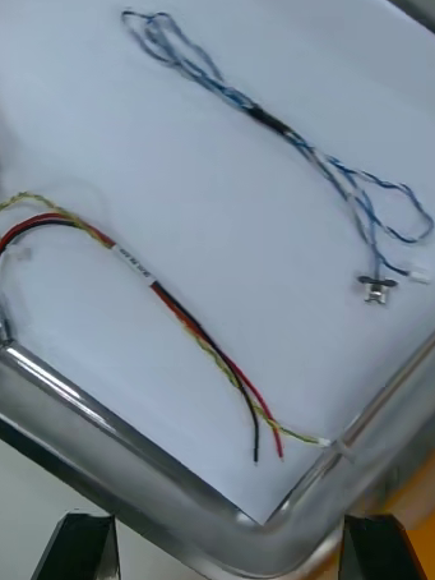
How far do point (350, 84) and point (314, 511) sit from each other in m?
0.182

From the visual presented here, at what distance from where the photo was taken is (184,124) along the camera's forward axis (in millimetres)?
205

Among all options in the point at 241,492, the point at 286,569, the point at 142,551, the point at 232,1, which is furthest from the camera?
the point at 142,551

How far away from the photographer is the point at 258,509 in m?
0.243

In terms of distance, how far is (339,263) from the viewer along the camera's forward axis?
0.209 m

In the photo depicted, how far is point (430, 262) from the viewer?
0.663 ft

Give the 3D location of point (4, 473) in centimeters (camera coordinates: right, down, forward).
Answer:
(-11.3, 9.7, 26.9)

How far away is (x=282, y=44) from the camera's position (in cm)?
19.2

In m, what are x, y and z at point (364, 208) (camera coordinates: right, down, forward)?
(0.059, -0.033, 0.202)

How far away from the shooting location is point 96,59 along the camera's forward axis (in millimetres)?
205

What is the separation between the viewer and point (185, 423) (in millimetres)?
240

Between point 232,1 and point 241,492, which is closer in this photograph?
point 232,1

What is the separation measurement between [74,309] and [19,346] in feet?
0.118

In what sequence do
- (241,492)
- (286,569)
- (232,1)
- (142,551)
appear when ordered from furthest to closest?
(142,551), (241,492), (286,569), (232,1)

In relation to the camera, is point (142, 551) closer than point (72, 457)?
No

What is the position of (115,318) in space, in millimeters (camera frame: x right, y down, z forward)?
(-47, 13, 233)

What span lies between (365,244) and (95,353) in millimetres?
132

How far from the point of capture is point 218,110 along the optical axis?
0.202 metres

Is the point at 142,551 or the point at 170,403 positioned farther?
the point at 142,551

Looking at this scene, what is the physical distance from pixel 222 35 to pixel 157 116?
0.133 ft

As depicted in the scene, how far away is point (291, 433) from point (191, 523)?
0.061 metres

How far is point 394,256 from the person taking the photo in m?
0.204

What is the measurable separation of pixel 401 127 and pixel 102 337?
0.157 meters
